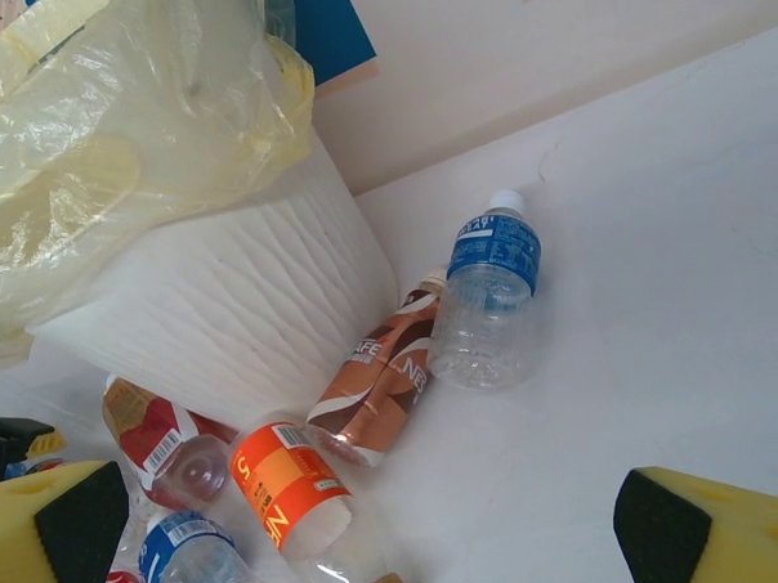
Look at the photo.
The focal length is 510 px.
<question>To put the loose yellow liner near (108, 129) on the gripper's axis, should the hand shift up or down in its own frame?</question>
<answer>For pointing at the loose yellow liner near (108, 129), the required vertical shift in the gripper's own frame is up.</answer>
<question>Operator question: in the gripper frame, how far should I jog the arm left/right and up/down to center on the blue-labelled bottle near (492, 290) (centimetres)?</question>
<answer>It's 8.4 cm right and 7.2 cm down in the gripper's frame.</answer>
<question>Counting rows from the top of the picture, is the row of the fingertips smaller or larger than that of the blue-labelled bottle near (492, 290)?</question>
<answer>The row number is larger for the fingertips.</answer>
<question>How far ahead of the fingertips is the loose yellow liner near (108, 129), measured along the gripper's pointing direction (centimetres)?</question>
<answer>14.8 cm forward.</answer>
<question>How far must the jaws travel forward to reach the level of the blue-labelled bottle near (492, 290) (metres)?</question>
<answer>Close to 0.247 m.</answer>
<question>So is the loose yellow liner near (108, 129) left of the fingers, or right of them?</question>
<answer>Left for the loose yellow liner near (108, 129).</answer>
